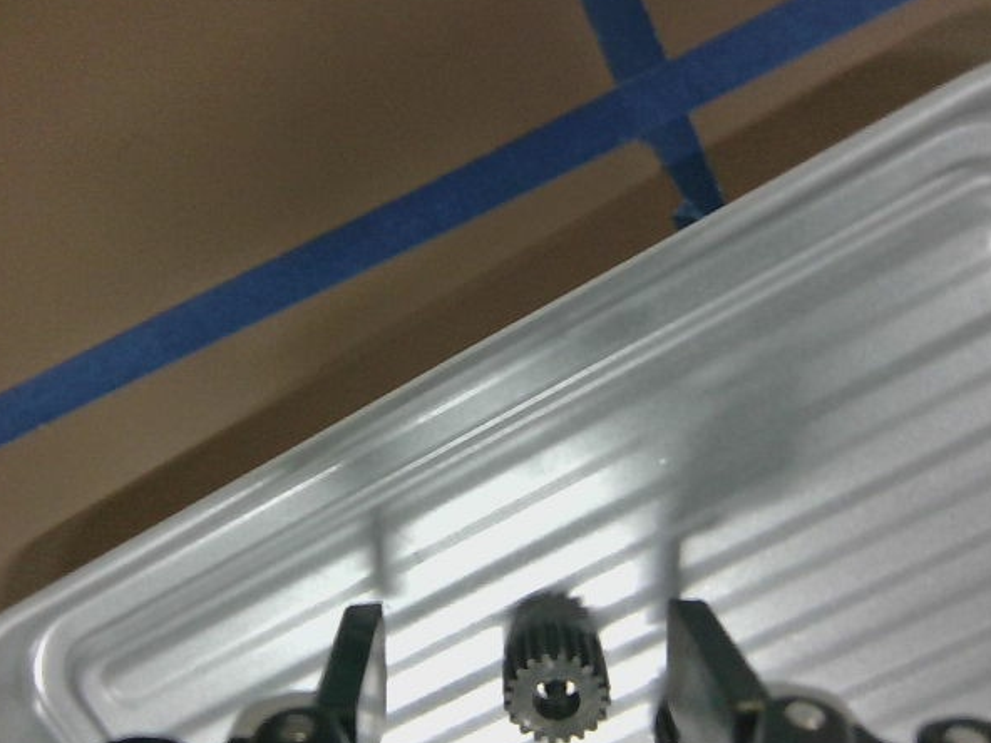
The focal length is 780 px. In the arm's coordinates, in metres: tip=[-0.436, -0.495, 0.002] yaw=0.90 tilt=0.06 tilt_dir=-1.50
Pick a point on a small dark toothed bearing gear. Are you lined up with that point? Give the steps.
Small dark toothed bearing gear: at (554, 663)
Going straight down, the gripper lands at: (524, 643)
Gap right in the picture ~ 0.006 m
Gap up in the picture ~ -0.001 m
Picture right, in the arm's axes = (cos(yaw), sin(yaw)) = (cos(0.90), sin(0.90)) = (0.622, 0.783)
Picture up, in the arm's axes = (-sin(yaw), cos(yaw)) = (-0.783, 0.622)
Move = gap right * picture right + gap up * picture up = 0.006 * (0.622, 0.783) + (-0.001) * (-0.783, 0.622) = (0.005, 0.004) m
Target = tip + move = (-0.436, -0.495) + (0.005, 0.004) = (-0.431, -0.491) m
Length of the move = sqrt(0.005**2 + 0.004**2) = 0.006 m
Lined up (within 0.02 m)? 0.006 < 0.02, so yes
